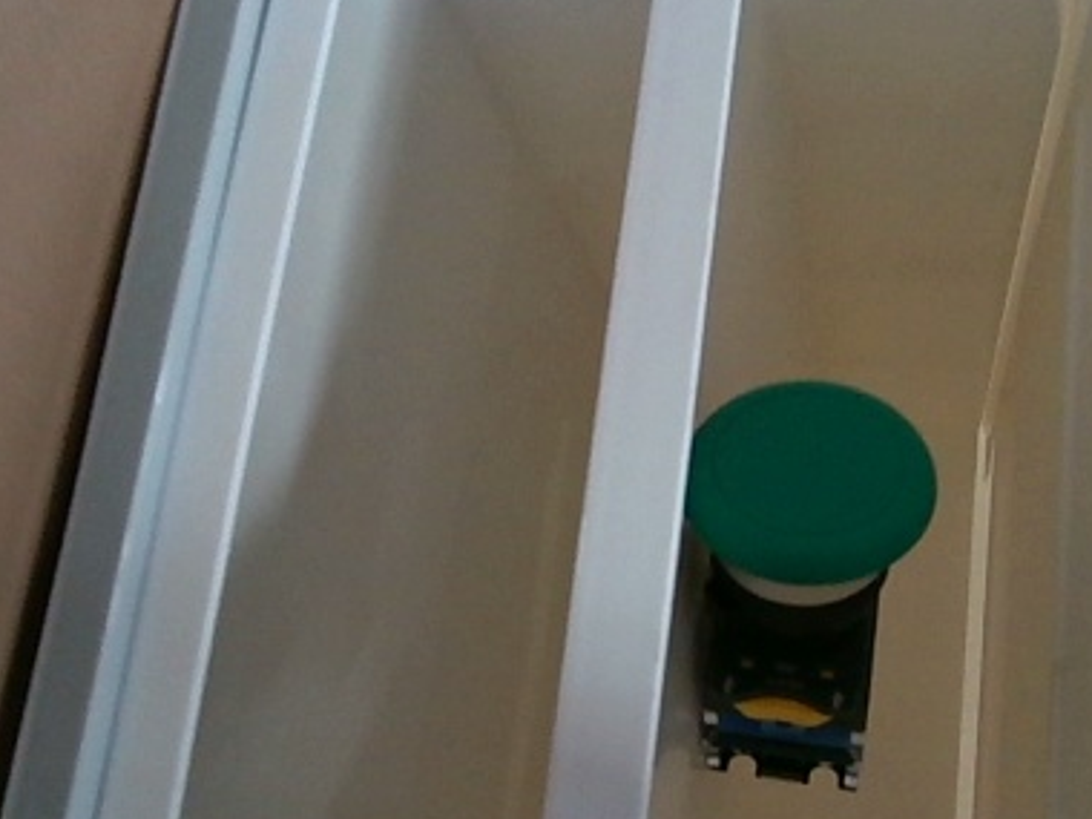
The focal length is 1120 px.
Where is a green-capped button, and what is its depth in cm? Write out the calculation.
Location: (814, 481)
Endpoints: (810, 383), (810, 581)
Apparent size = 581 - 383 = 198 px
True size: about 3.0 cm
Distance from the camera = focal length * true size / apparent size = 1120 * 3.0 / 198 = 17.0 cm
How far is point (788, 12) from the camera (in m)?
0.209
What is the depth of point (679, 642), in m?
0.179
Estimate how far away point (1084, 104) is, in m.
0.203
